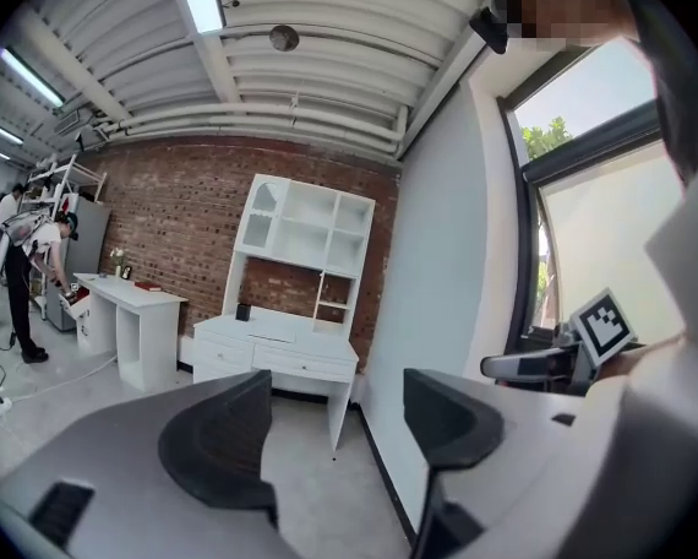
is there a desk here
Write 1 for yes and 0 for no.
1
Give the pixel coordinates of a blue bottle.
not in frame
